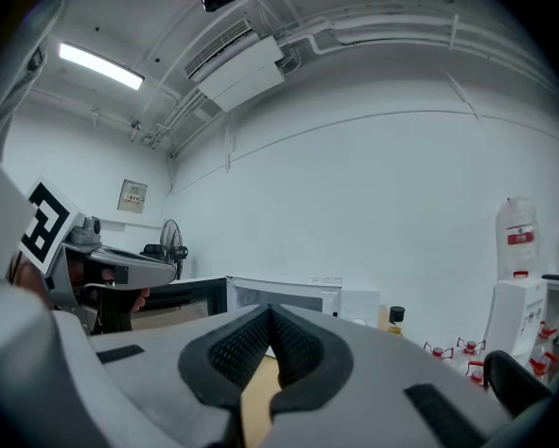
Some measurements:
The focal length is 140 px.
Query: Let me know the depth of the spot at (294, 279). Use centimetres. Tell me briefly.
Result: The estimated depth of the spot at (294, 279) from the camera is 37.4 centimetres.
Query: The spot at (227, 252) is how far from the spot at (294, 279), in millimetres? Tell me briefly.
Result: The real-world distance between the spot at (294, 279) and the spot at (227, 252) is approximately 1123 millimetres.
